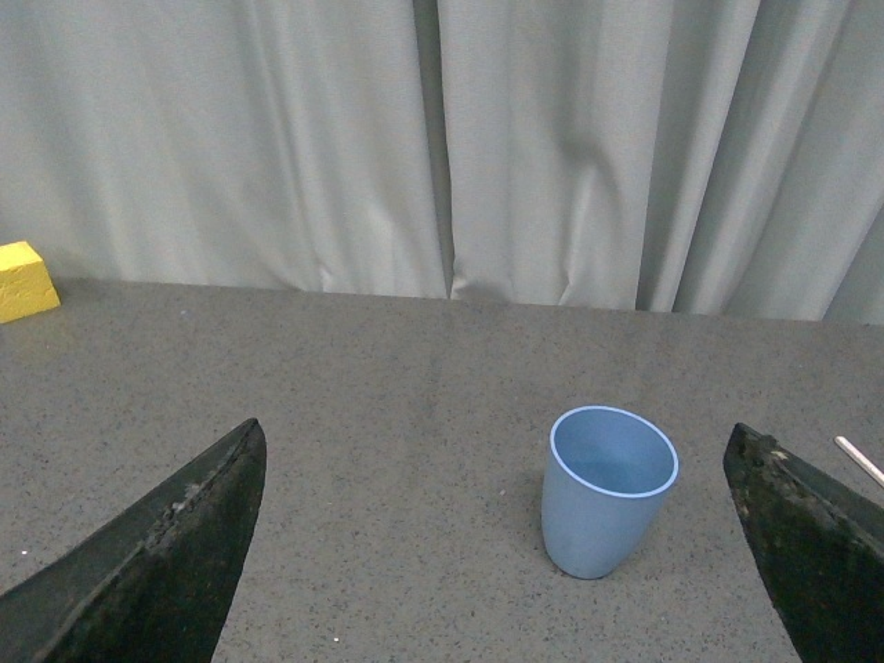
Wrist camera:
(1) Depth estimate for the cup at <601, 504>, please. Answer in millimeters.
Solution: Somewhere near 318mm.
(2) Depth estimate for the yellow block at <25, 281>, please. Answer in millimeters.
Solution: Somewhere near 603mm.
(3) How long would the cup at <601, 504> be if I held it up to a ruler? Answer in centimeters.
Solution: Estimated 11.6cm.
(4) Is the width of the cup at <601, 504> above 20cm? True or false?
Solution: False
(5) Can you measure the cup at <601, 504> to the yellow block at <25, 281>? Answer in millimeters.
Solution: Looks like 641mm.
